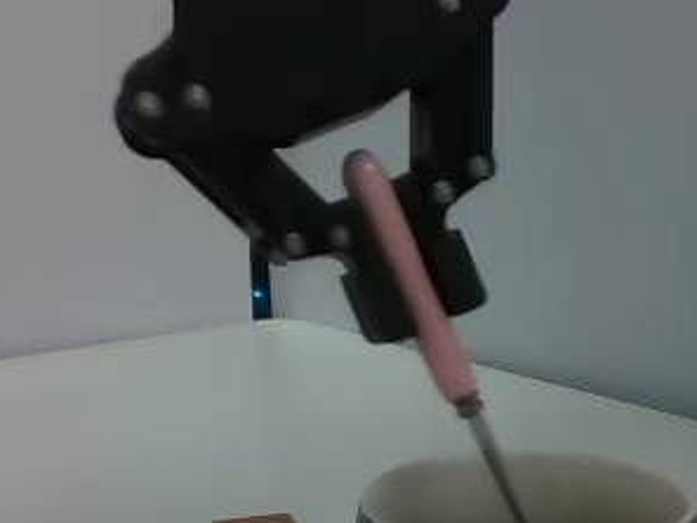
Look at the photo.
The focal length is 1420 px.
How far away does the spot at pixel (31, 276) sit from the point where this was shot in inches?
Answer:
About 36.4 in.
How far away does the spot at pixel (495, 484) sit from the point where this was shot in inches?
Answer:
About 14.2 in.
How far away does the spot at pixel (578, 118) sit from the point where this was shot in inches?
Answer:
About 30.3 in.
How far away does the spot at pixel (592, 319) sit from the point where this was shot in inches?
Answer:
About 30.8 in.
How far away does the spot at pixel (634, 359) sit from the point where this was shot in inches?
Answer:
About 29.9 in.
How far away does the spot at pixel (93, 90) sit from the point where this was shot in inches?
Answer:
About 36.6 in.
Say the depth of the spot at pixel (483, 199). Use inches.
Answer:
About 33.1 in.
